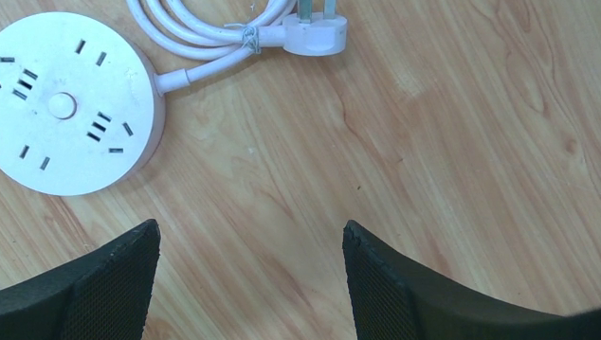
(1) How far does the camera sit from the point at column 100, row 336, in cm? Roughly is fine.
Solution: approximately 9 cm
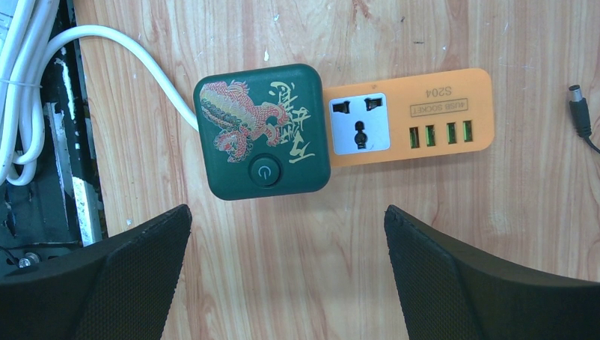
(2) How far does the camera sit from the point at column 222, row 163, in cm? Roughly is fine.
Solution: approximately 14 cm
